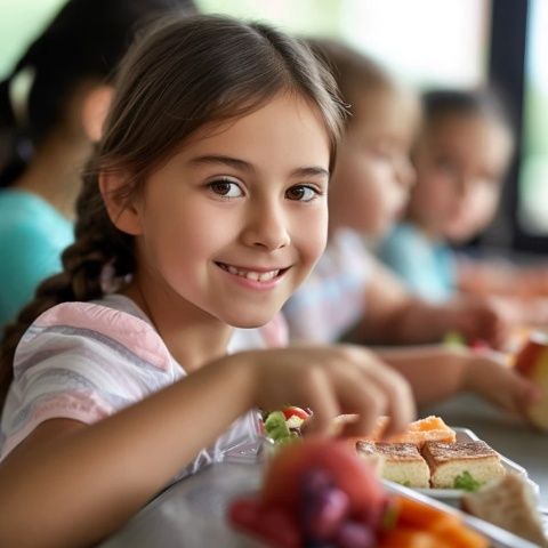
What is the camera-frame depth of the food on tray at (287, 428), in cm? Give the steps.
Edge pixels: (263, 429), (311, 414)
Physical size across the line of sight ≈ 3.0 cm
Size in the image = √((311 − 263)² + (429 − 414)²) = 50 px
Focal length ≈ 1040 px
Distance from the camera = focal length × physical size ÷ size in the image = 1040 × 3.0 ÷ 50 = 62.4 cm
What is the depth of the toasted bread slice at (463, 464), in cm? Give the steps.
Edge pixels: (429, 467), (503, 464)
Physical size across the line of sight ≈ 4.5 cm
Size in the image = √((503 − 429)² + (467 − 464)²) = 74 px
Distance from the camera = focal length × physical size ÷ size in the image = 1040 × 4.5 ÷ 74 = 63.2 cm
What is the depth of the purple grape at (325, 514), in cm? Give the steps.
Edge pixels: (327, 487), (327, 541)
Physical size across the line of sight ≈ 2.2 cm
Size in the image = 541 − 487 = 54 px
Distance from the camera = focal length × physical size ÷ size in the image = 1040 × 2.2 ÷ 54 = 42.4 cm
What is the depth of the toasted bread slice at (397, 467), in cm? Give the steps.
Edge pixels: (356, 442), (429, 487)
Physical size across the line of sight ≈ 5.2 cm
Size in the image = √((429 − 356)² + (487 − 442)²) = 86 px
Distance from the camera = focal length × physical size ÷ size in the image = 1040 × 5.2 ÷ 86 = 62.9 cm
